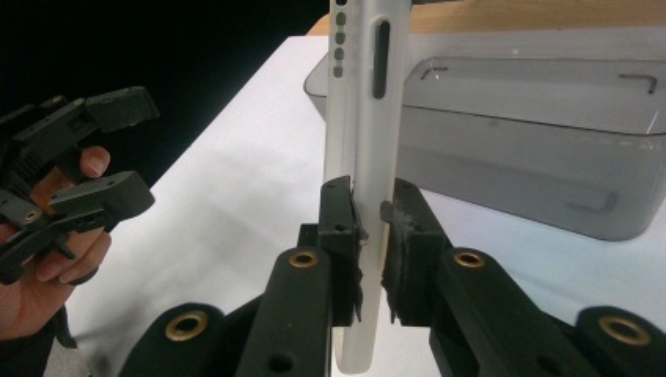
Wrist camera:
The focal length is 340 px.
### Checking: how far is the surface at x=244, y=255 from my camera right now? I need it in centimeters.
32.9

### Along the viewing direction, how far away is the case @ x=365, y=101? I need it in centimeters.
7.9

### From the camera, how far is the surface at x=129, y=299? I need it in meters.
0.363

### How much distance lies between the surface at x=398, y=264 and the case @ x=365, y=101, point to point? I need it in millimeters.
39

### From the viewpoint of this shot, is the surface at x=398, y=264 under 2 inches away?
No.

